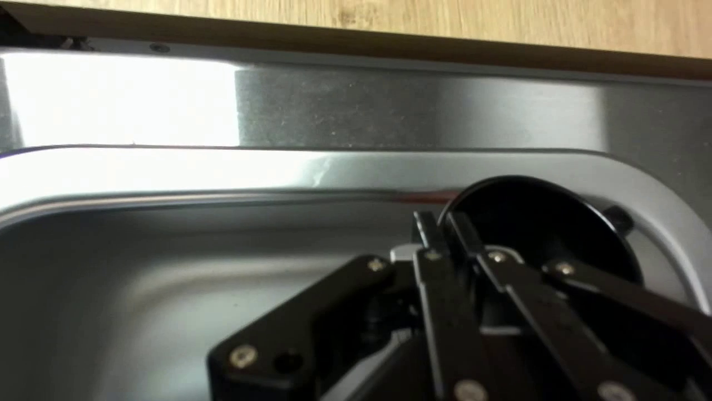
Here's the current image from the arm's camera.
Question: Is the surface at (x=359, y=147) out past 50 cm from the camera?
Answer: nope

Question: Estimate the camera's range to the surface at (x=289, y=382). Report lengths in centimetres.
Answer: ~8.7 cm

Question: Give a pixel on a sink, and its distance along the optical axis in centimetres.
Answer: (x=183, y=239), 21.0 cm

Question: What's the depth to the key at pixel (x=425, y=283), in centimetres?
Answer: key not visible

